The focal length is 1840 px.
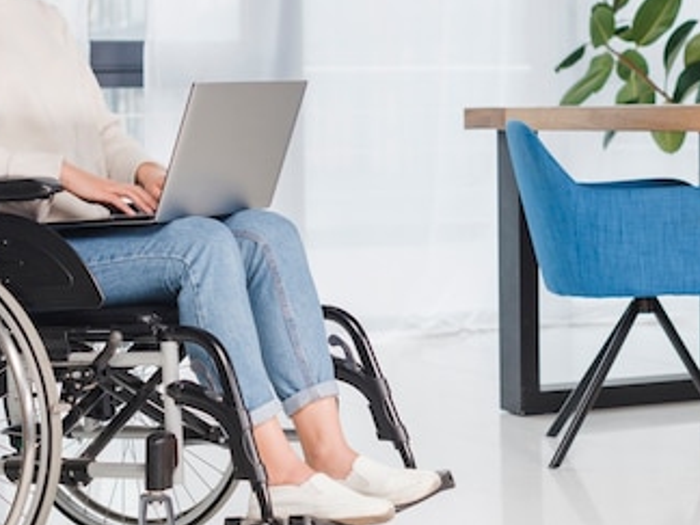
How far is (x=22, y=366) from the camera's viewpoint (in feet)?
7.91

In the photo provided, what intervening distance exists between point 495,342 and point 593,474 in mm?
2028

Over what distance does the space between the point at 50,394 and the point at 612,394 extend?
2036 mm

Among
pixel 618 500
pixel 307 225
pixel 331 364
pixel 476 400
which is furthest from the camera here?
pixel 307 225

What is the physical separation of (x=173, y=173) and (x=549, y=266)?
3.91ft

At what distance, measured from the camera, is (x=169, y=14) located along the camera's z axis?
5.36 metres

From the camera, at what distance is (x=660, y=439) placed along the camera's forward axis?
3843mm

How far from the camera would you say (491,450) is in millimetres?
3739

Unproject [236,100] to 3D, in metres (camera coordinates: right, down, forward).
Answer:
(-0.16, -0.23, 2.57)

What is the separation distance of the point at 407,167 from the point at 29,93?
3.07m

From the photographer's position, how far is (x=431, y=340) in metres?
5.62

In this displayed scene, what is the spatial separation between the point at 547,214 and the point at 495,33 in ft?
8.01

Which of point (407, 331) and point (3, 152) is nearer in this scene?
point (3, 152)

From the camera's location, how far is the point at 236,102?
8.44ft

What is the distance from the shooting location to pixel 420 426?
406 centimetres

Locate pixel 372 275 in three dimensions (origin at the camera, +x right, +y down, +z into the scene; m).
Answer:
(0.07, 0.04, 5.72)

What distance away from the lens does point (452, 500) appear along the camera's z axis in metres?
3.29

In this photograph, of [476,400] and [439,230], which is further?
[439,230]

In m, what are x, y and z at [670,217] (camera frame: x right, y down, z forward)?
(0.61, -0.09, 3.48)

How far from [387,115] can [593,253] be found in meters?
2.30

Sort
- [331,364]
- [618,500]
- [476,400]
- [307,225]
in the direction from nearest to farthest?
[331,364] < [618,500] < [476,400] < [307,225]

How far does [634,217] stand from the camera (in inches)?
137

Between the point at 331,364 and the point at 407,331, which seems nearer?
the point at 331,364
